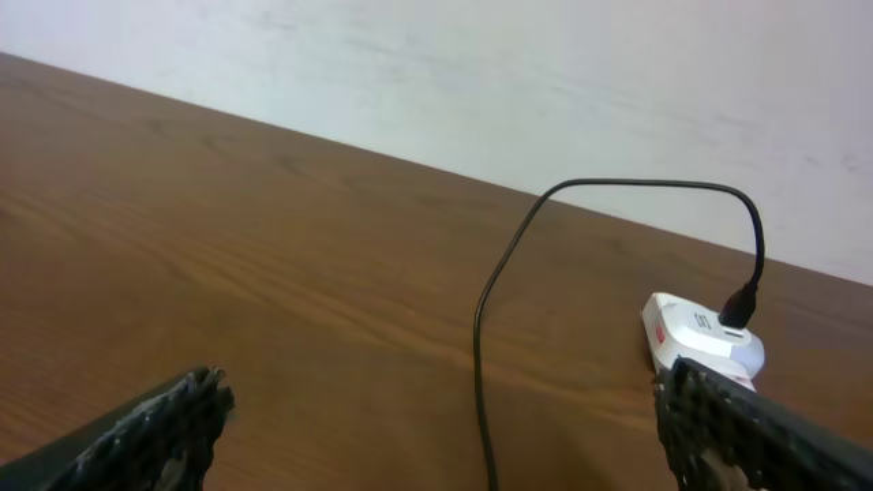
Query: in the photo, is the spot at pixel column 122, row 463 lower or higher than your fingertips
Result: lower
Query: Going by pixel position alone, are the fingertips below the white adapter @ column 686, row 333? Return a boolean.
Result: true
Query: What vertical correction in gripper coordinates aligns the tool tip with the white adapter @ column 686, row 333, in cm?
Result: 11.5 cm down
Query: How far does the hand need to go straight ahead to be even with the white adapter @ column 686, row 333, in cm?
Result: around 18.6 cm
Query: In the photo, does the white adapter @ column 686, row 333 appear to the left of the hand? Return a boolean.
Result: false
